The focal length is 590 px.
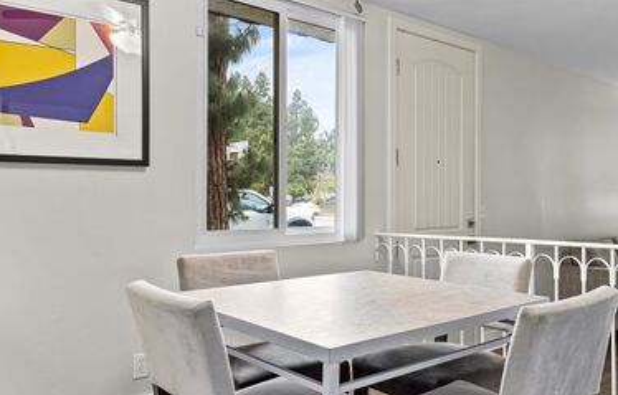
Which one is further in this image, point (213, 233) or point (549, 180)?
point (549, 180)

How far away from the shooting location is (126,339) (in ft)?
9.15

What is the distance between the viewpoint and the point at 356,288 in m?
2.20

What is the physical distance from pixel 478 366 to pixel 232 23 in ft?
7.09

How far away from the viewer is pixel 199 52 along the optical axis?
9.90 feet

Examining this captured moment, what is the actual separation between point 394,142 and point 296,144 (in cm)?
69

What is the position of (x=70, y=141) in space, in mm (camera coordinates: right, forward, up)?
(-984, 2630, 233)

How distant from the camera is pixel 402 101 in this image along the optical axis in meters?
3.78

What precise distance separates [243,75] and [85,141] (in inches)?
36.5

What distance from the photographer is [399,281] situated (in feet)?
7.63

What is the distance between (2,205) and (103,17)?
0.90 m

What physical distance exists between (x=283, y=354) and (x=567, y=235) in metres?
3.84

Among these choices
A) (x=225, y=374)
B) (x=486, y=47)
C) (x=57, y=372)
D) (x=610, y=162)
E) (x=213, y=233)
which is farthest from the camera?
(x=610, y=162)

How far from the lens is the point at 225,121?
3183 mm

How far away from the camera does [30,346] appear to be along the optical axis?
8.39 feet

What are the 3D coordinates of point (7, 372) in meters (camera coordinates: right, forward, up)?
(-1.18, 2.51, -0.70)

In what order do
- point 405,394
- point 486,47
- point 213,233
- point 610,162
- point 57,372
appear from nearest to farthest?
point 405,394 → point 57,372 → point 213,233 → point 486,47 → point 610,162

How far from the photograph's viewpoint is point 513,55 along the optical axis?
4605 mm

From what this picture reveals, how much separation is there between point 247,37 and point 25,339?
5.90ft

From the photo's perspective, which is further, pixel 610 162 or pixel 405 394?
pixel 610 162

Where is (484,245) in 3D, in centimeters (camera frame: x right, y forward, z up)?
(131, 421, -36)

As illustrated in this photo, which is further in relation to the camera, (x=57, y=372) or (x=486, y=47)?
(x=486, y=47)

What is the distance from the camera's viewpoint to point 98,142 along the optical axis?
2696 millimetres
